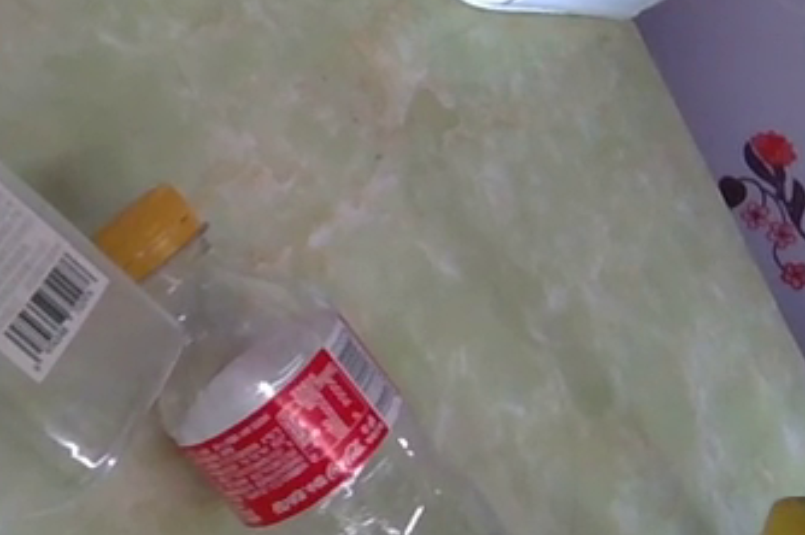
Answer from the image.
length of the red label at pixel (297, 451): 5 centimetres
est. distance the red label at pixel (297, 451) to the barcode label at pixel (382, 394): 3 centimetres
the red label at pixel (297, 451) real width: 3 centimetres
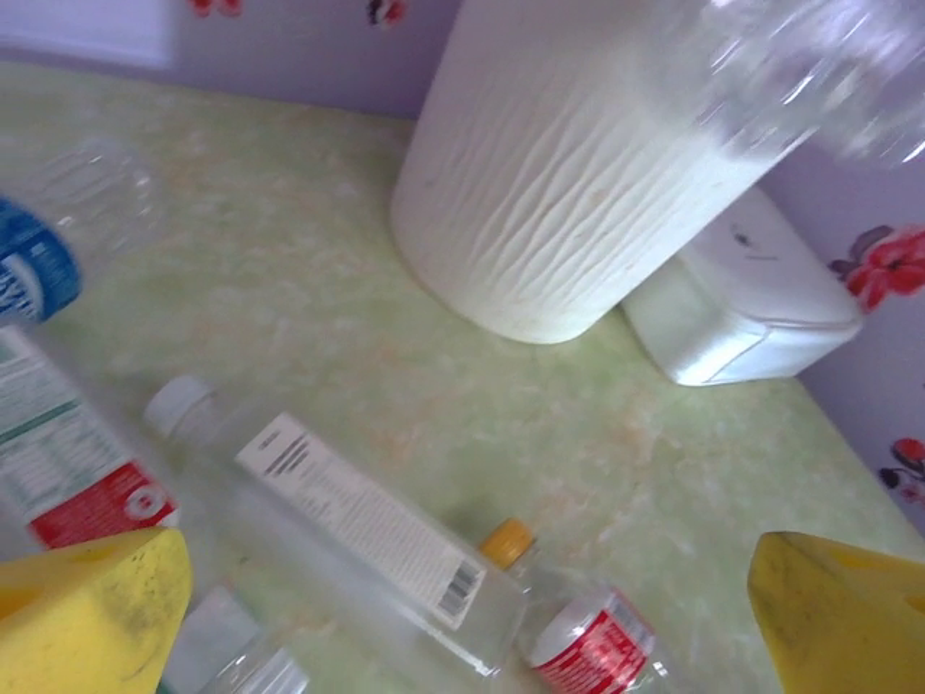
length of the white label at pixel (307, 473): 12 centimetres
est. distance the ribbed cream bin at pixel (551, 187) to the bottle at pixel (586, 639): 26 centimetres
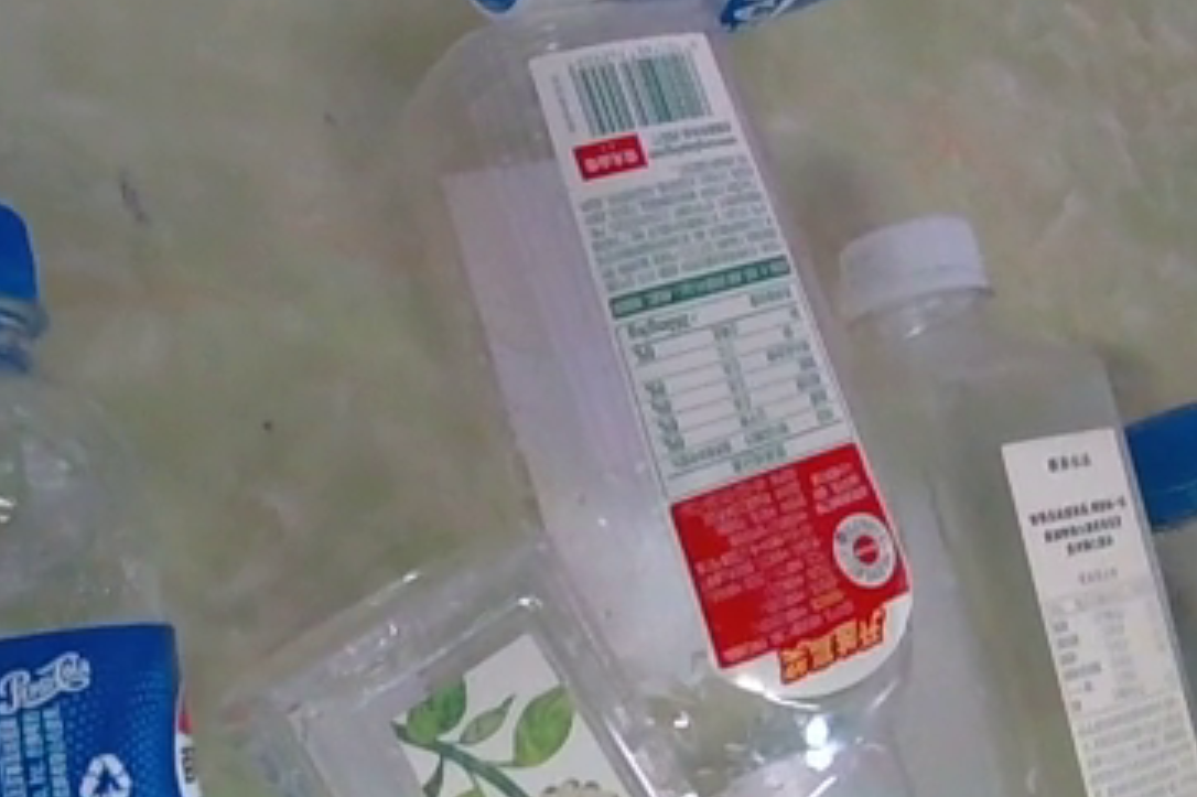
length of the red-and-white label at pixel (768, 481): 12 centimetres
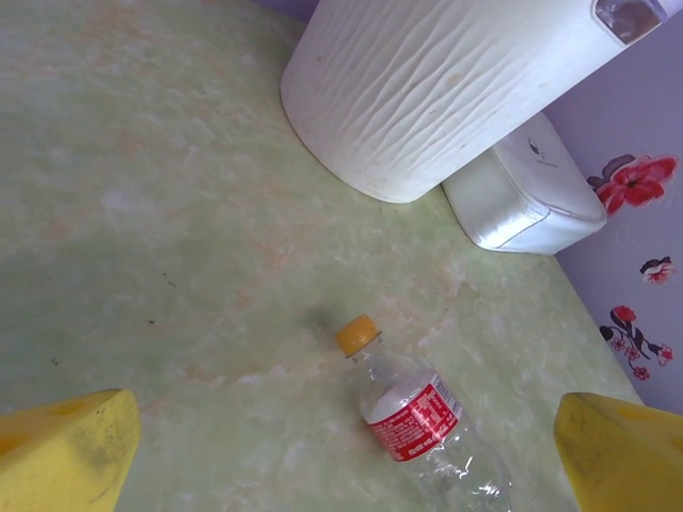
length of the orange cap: 3 centimetres
